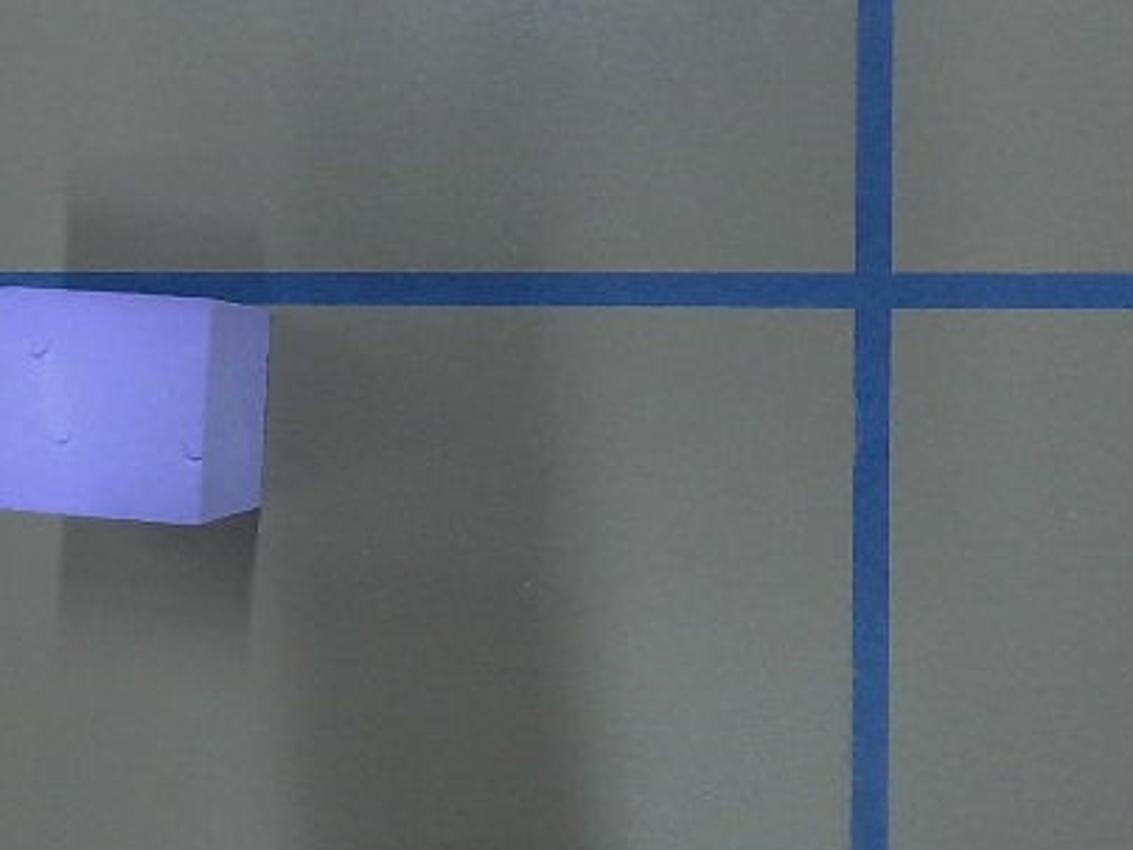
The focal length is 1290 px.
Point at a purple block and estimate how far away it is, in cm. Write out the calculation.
Position in the image: (127, 405)
Edges: (121, 519), (135, 295)
Span in the image = √((135 − 121)² + (519 − 295)²) = 224 px
True span ≈ 6.0 cm
Depth = focal length × true span ÷ span in the image = 1290 × 6.0 ÷ 224 = 34.6 cm
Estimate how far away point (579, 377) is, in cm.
38.8
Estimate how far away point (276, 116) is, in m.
0.405
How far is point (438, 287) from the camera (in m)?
0.395
